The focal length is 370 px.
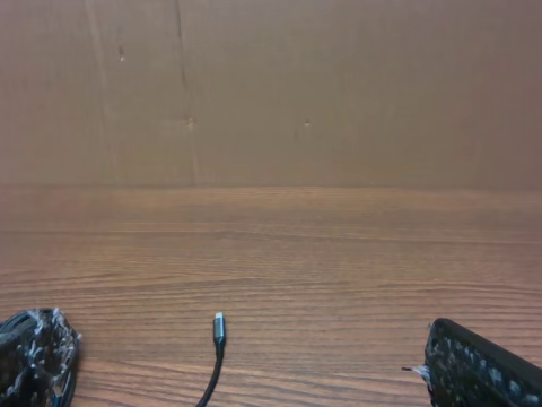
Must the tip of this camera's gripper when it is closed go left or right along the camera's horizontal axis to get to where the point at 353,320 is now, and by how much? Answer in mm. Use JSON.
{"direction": "right", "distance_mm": 84}

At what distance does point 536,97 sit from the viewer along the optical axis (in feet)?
1.849

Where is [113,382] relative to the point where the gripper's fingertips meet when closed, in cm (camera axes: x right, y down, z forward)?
(-12.2, 11.1, 19.5)

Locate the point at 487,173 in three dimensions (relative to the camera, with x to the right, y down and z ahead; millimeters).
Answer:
(352, -49, 616)

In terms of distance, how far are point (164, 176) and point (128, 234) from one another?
173 millimetres

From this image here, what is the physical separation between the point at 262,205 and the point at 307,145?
127mm

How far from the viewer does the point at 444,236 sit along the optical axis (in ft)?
1.598

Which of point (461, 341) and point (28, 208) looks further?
point (28, 208)

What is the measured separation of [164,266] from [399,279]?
26.8 cm

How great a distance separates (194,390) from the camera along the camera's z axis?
284mm

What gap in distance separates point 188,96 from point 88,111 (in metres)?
0.176

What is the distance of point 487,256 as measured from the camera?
0.447 metres

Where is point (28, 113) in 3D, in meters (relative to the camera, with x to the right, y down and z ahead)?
(-0.421, -0.156, 0.607)

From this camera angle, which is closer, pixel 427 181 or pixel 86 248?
pixel 86 248

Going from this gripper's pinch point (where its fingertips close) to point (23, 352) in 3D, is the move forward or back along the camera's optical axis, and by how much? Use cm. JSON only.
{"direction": "back", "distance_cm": 1.8}

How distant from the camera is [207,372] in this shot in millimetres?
300

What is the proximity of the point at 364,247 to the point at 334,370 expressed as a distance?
0.195m

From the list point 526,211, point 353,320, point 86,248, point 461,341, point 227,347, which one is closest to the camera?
point 461,341

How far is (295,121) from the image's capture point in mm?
594

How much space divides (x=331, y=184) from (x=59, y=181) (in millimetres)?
498

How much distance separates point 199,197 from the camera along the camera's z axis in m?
0.606

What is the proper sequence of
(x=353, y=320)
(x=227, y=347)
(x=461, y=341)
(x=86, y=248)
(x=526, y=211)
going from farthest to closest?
1. (x=526, y=211)
2. (x=86, y=248)
3. (x=353, y=320)
4. (x=227, y=347)
5. (x=461, y=341)

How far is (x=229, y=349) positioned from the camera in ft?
1.051

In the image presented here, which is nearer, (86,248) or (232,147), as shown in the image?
(86,248)

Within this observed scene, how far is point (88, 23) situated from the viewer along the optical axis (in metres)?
0.543

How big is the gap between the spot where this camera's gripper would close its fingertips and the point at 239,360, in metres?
0.238

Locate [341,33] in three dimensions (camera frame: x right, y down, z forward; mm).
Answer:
(102, -248, 537)
